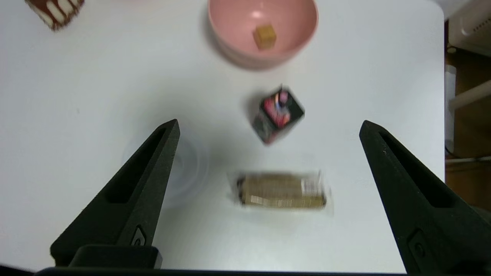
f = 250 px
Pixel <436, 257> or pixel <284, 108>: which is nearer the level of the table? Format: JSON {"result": "pixel <284, 108>"}
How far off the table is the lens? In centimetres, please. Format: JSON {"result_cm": 33.8}
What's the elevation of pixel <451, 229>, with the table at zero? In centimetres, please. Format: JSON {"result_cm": 27.5}
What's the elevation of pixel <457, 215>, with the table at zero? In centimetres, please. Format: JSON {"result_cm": 27.3}
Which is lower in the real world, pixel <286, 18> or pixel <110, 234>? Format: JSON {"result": "pixel <286, 18>"}
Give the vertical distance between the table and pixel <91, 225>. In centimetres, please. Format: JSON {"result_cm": 26.4}
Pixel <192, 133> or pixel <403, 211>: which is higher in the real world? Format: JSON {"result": "pixel <403, 211>"}
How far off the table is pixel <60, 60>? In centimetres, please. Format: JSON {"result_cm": 0.0}
